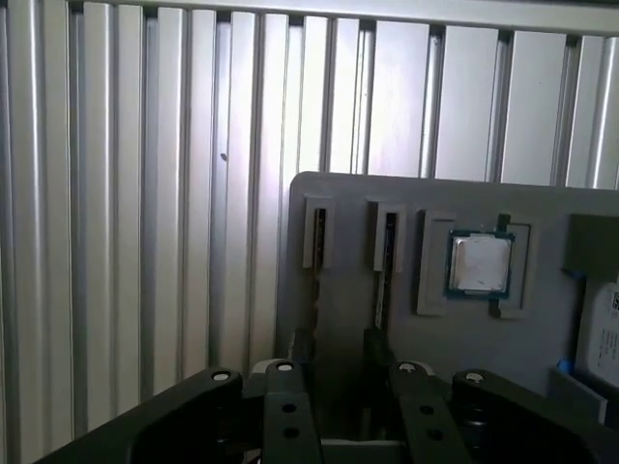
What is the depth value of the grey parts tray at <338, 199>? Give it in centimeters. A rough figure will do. 21 cm
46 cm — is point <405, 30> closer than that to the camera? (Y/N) Y
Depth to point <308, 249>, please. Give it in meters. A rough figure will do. 0.20 m
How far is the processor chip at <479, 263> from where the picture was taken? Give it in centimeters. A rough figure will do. 21 cm
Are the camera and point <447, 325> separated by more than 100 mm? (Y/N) Y
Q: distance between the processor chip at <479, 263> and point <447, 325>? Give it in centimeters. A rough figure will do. 4 cm
